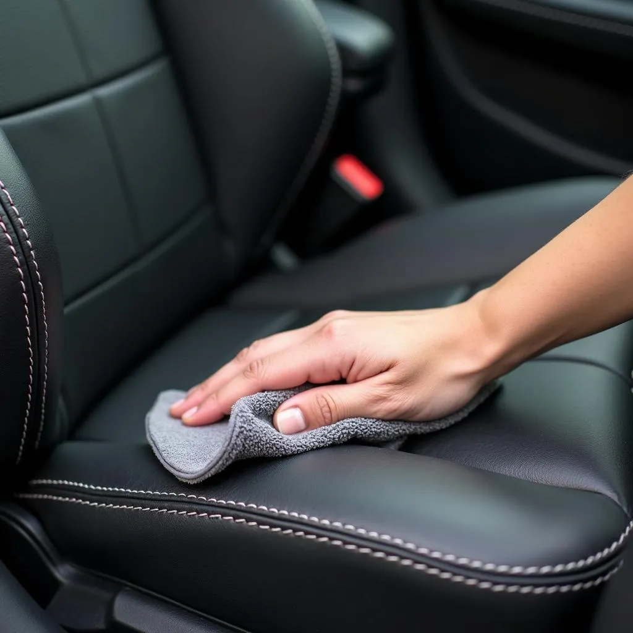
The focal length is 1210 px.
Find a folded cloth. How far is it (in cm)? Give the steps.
Pixel: (264, 437)
Edges: (151, 442), (495, 389)
Apparent size = sqrt((495 - 151)**2 + (442 - 389)**2) = 348 px
Actual size ~ 16.3 cm
Distance from the camera = focal length * actual size / apparent size = 1210 * 16.3 / 348 = 56.7 cm
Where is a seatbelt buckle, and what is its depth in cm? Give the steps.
Pixel: (356, 178)
Edges: (334, 160), (379, 196)
Apparent size = sqrt((379 - 334)**2 + (196 - 160)**2) = 58 px
Actual size ~ 4.7 cm
Distance from the camera = focal length * actual size / apparent size = 1210 * 4.7 / 58 = 98.1 cm
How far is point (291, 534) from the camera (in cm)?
53.0
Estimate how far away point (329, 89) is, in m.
0.79
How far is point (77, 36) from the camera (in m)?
0.67
